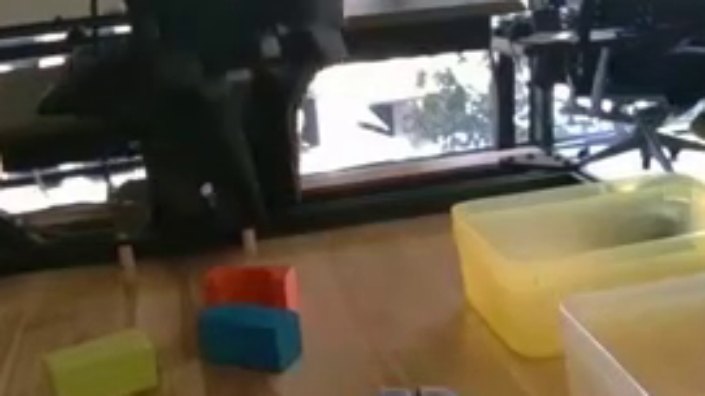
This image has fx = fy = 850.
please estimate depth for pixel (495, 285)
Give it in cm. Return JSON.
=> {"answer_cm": 51.7}
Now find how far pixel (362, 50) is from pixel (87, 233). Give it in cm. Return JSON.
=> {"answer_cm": 51.9}
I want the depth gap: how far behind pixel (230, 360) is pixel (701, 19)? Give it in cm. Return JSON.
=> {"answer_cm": 206.6}
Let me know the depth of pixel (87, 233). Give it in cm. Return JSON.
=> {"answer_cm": 73.8}
